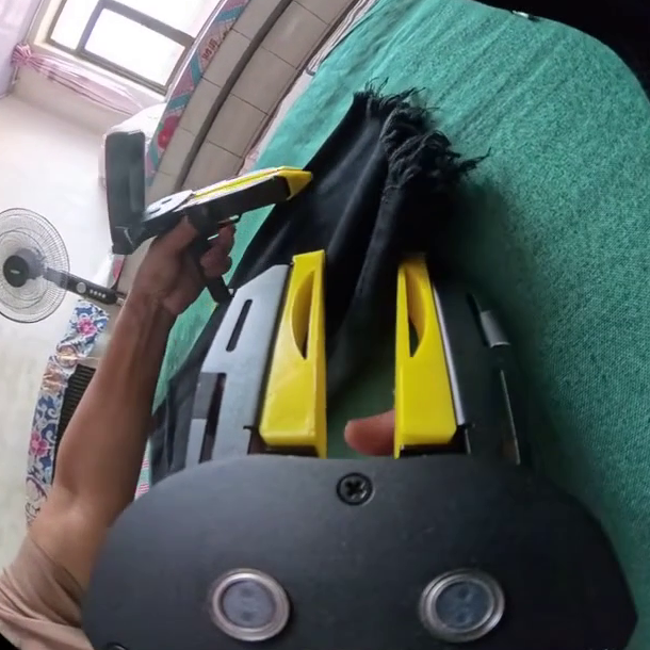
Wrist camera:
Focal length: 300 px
Question: In this picture, how far from the camera is the point at [270, 61]? Tell me briefly.
Answer: About 2.10 m from the camera.

Question: What's the depth of the point at [238, 145] in this frame? Tell me briefly.
Answer: Maybe 2.74 m.

Question: Roughly how far is the point at [271, 64] from the point at [238, 145] in the actual scene? Tell me briefly.
Answer: About 0.92 m.

Question: Estimate the real-world distance between the point at [312, 6] and the point at [270, 61]. Tell me briefly.
Answer: ~0.68 m

Question: Check if the point at [271, 64] is closer to camera than the point at [224, 169]. (Y/N)
Answer: Y.

